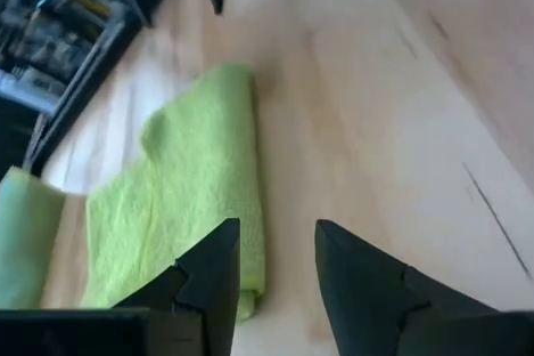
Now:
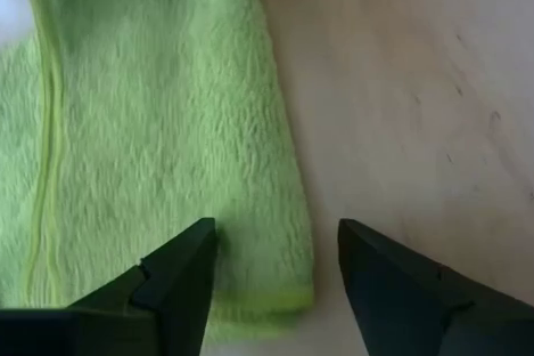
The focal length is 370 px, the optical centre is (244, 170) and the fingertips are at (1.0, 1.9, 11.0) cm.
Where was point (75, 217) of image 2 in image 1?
[156, 255]
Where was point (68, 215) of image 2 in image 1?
[153, 254]
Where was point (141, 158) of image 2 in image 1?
[185, 215]
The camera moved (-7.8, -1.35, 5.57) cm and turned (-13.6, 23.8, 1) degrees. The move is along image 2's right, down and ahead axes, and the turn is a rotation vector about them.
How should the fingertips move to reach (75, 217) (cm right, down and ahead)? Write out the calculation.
Same point in image 1: (156, 255)
Lens distortion: small
With the camera's turn undone = (156, 255) rotated by (13.6, -23.8, -1) degrees = (-30, 176)
Shift in x = -30 - 75 = -105 px
Pixels from centre = -30 - 244 = -274 px
Depth = (focal length * move right - pixels from centre * move ahead) / shift = (370 * (-7.8) - (-274) * 5.57) / (-105) = (-2886 - (-1526.18)) / (-105) = -1359.82 / (-105) = 13.0 cm
Right of the camera = (x - centre x) * depth / focal length = (75 - 244) * 13.0 / 370 = -5.9 cm
Down from the camera = (y - centre y) * depth / focal length = (217 - 170) * 13.0 / 370 = 1.7 cm
Offset = (right, down, depth) - fingertips = (-5.9, 1.7, 13.0) - (1.0, 1.9, 11.0) = (-6.9, -0.2, 2.0) cm
Between the fingers? no
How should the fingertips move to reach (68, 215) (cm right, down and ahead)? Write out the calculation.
Same point in image 1: (153, 254)
Lens distortion: small
With the camera's turn undone = (153, 254) rotated by (13.6, -23.8, -1) degrees = (-34, 175)
Shift in x = -34 - 68 = -102 px
Pixels from centre = -34 - 244 = -278 px
Depth = (focal length * move right - pixels from centre * move ahead) / shift = (370 * (-7.8) - (-278) * 5.57) / (-102) = (-2886 - (-1548.46)) / (-102) = -1337.54 / (-102) = 13.1 cm
Right of the camera = (x - centre x) * depth / focal length = (68 - 244) * 13.1 / 370 = -6.2 cm
Down from the camera = (y - centre y) * depth / focal length = (215 - 170) * 13.1 / 370 = 1.6 cm
Offset = (right, down, depth) - fingertips = (-6.2, 1.6, 13.1) - (1.0, 1.9, 11.0) = (-7.2, -0.3, 2.1) cm
Between the fingers? no
